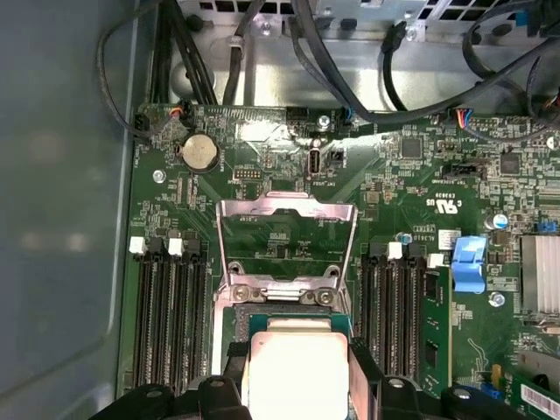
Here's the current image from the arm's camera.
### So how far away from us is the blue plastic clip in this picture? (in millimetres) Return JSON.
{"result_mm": 192}

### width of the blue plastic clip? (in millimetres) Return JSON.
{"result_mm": 18}

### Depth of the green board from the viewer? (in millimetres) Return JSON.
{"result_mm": 201}

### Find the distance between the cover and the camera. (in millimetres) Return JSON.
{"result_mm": 198}

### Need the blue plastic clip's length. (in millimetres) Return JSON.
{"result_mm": 31}

